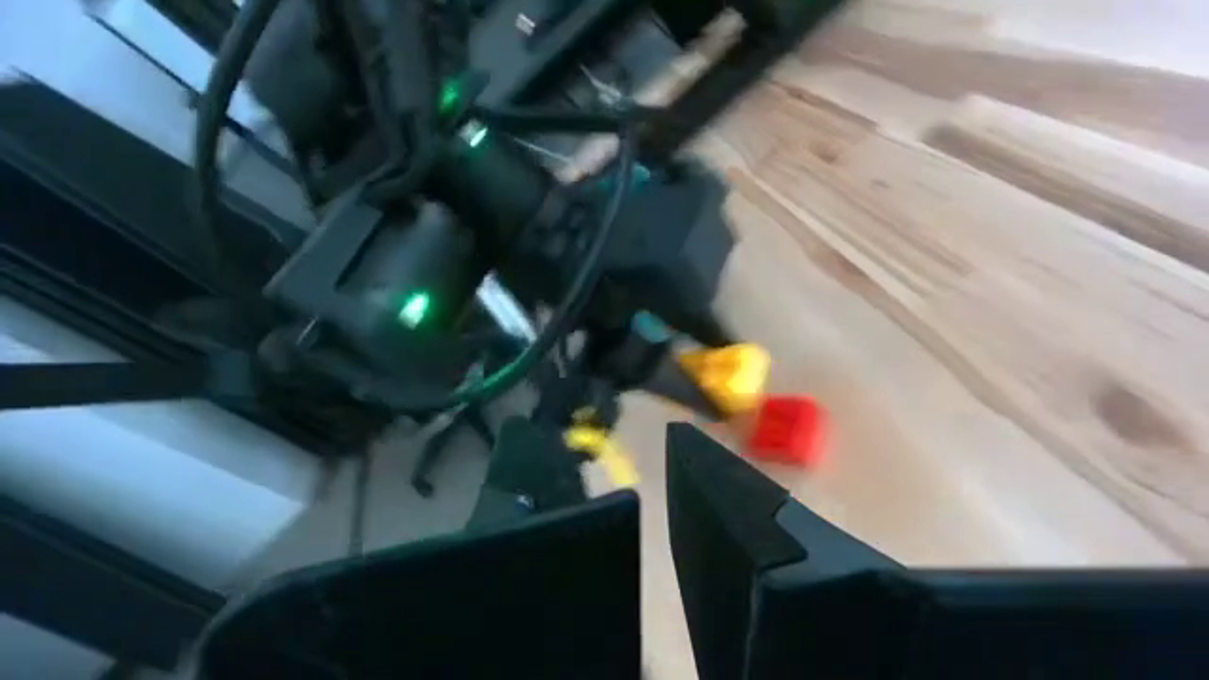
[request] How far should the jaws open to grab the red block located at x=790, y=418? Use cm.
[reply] 3.7 centimeters
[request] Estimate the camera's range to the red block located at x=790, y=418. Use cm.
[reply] 32.7 centimeters
